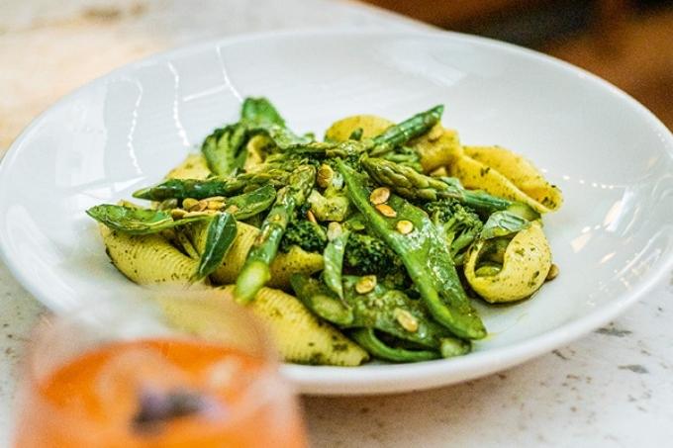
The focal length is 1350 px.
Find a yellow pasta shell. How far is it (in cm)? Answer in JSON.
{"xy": [300, 330], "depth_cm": 50.1}
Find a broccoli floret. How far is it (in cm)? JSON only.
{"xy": [455, 225], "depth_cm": 57.6}
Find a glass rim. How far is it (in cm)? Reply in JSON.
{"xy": [162, 333], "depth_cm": 38.7}
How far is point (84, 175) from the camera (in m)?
0.65
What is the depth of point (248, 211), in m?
0.56
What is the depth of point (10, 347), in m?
0.55
